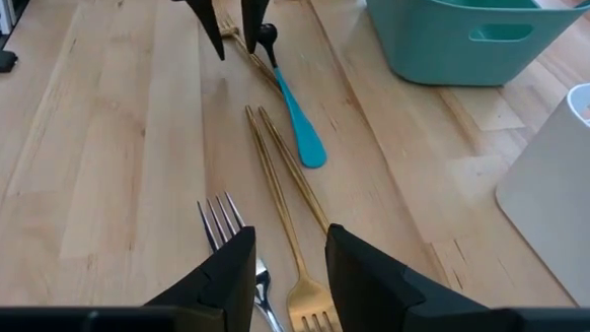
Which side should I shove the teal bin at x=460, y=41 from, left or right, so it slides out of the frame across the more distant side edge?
Right.
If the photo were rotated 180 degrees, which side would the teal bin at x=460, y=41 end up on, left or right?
Left.
